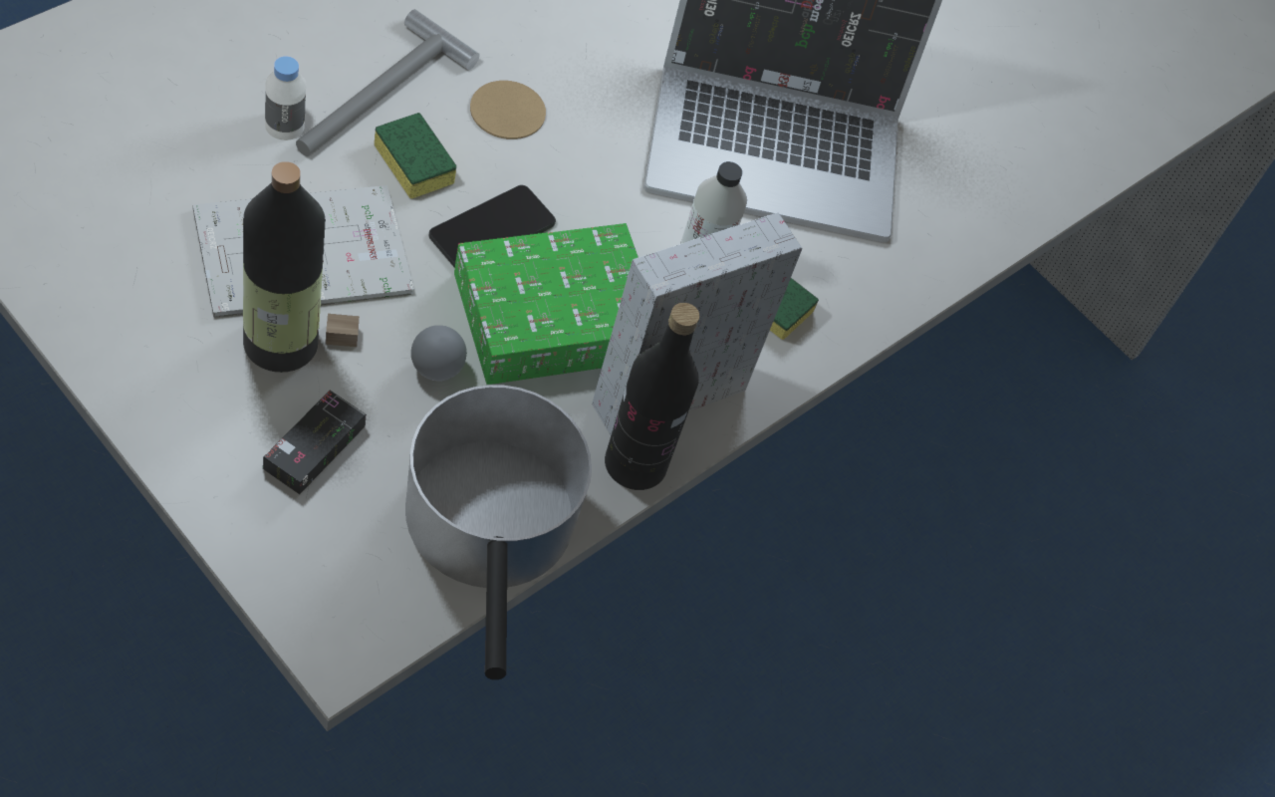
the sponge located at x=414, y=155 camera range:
238 centimeters
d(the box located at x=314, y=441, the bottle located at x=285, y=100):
47 centimeters
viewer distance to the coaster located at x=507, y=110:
249 centimeters
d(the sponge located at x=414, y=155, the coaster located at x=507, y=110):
17 centimeters
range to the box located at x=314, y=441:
213 centimeters
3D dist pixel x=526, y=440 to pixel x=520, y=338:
12 centimeters
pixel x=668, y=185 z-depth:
246 centimeters
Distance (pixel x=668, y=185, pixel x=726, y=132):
13 centimeters
